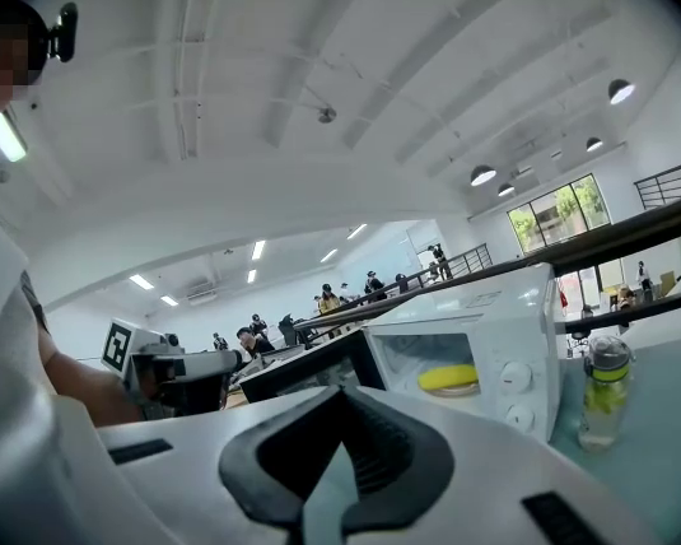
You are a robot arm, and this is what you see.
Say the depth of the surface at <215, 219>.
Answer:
1.98 meters
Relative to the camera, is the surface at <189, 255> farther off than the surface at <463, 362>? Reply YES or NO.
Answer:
YES
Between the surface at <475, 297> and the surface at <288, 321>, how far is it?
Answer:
2.58 meters
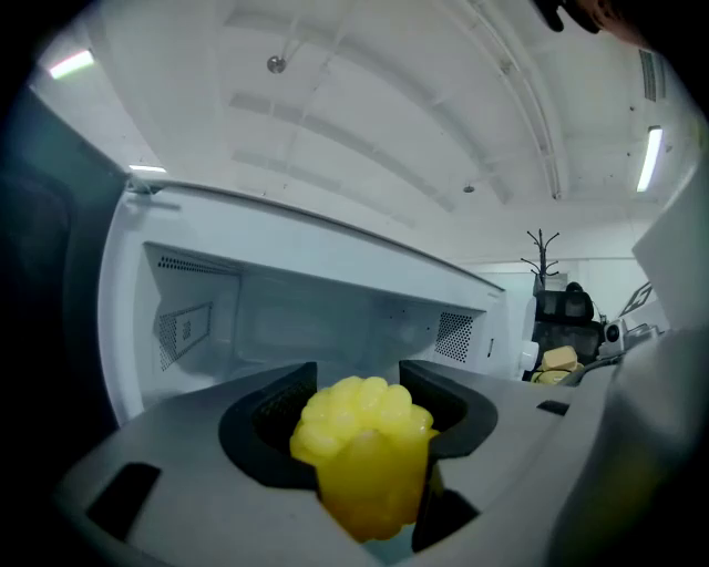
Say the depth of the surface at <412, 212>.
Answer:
4.58 meters
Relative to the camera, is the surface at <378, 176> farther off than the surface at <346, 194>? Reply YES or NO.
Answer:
NO
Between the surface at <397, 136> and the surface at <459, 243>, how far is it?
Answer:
3.16 meters
